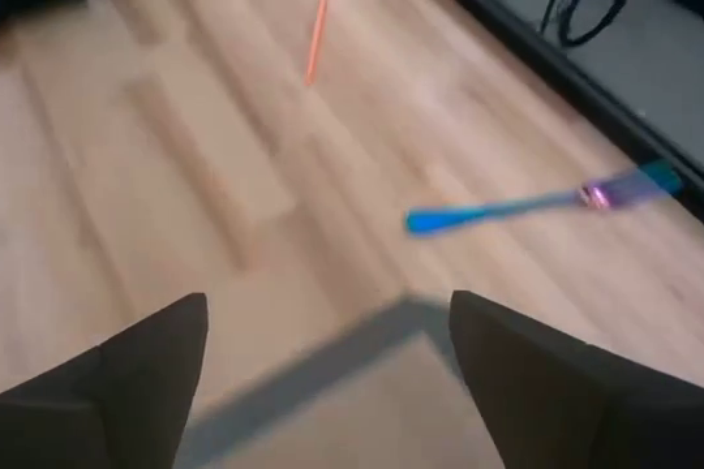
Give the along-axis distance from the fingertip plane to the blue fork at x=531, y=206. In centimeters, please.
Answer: 20.3 centimeters.
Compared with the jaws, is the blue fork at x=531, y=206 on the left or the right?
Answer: Right.
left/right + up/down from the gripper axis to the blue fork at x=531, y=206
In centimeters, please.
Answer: Right: 16.5 centimeters / down: 3.2 centimeters.
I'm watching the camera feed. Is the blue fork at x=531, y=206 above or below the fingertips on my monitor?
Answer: Above.
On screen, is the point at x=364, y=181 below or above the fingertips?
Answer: Above.
